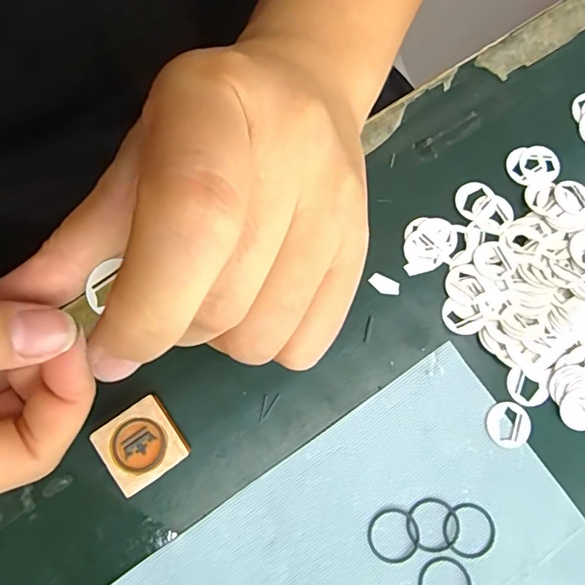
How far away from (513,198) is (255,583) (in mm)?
196

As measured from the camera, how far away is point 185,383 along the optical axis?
207mm

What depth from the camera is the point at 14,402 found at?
16.1 centimetres

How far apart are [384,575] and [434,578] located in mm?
19

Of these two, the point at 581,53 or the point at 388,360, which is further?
the point at 581,53

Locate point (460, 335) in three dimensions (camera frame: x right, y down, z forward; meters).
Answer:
(0.072, 0.018, 0.211)

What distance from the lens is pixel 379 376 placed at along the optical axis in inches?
8.28

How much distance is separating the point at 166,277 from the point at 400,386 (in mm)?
147

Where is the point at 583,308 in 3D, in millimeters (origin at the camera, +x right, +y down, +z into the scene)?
(123, 7, 210)

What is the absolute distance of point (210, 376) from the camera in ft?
0.682

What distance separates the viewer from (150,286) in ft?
0.281

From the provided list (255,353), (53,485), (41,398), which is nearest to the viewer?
(255,353)

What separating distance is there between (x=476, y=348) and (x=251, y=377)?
0.096 m

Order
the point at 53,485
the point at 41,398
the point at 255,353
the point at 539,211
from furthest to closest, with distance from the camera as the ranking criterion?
the point at 539,211 > the point at 53,485 > the point at 41,398 > the point at 255,353

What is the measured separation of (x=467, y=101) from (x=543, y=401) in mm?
139

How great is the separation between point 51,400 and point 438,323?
0.496 feet

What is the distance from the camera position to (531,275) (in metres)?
0.212

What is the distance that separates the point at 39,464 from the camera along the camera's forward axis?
146mm

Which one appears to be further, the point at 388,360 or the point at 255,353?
the point at 388,360

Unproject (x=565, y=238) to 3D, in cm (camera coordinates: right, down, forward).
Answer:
(11.9, -2.3, 21.5)

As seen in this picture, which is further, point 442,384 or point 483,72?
point 483,72

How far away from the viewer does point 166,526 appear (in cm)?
19.8

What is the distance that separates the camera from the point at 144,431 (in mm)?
199
